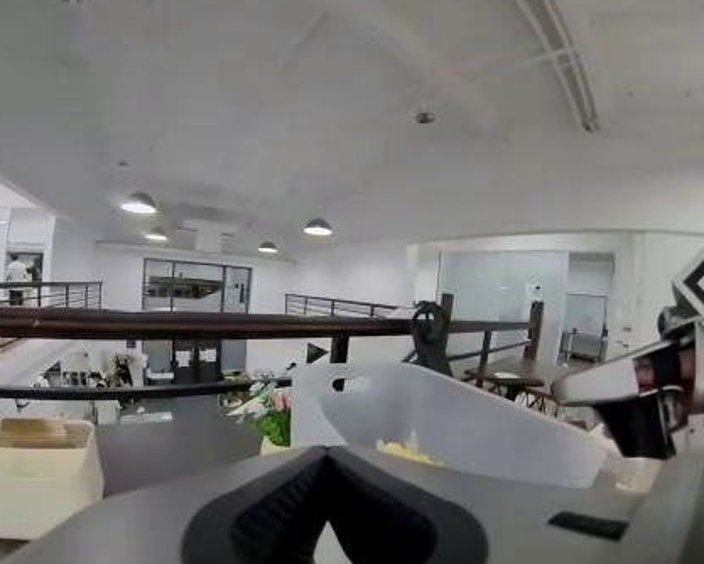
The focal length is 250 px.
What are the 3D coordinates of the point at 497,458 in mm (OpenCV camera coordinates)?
(209, 233, 280)

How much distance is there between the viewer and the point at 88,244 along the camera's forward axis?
14.317ft

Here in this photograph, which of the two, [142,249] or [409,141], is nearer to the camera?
[409,141]

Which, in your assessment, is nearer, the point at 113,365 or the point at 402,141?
the point at 402,141

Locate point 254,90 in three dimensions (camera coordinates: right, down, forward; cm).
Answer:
(-112.1, -243.2, 270.5)

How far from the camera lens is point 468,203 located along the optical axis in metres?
3.696

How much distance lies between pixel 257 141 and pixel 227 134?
474 mm

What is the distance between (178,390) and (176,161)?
4654 millimetres

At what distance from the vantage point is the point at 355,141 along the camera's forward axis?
3789mm

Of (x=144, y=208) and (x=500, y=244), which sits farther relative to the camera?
(x=500, y=244)

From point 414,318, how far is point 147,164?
4992 mm

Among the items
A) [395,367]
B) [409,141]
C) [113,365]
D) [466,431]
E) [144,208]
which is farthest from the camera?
[113,365]

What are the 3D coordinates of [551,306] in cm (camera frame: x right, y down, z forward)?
(372.5, 33.5, 420.1)

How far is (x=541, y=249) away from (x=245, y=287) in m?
6.817

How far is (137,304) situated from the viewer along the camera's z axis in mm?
4985

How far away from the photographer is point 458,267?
559.8 cm

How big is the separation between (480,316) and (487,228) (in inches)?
88.96

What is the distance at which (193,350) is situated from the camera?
19.447ft

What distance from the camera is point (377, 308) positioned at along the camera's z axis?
5036 mm

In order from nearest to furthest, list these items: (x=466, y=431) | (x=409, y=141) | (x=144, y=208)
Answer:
(x=466, y=431), (x=144, y=208), (x=409, y=141)

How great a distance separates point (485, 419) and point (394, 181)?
4.832m

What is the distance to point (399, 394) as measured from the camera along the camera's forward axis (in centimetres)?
44.9

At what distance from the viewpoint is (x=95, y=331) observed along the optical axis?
429mm
